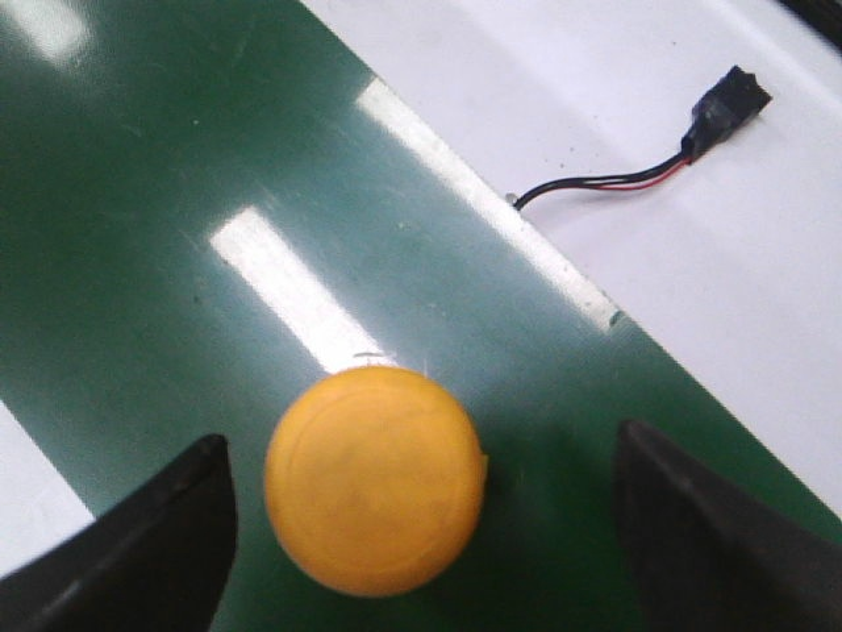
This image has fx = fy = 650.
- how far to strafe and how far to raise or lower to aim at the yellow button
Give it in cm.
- left by 1.0 centimetres and up by 0.4 centimetres
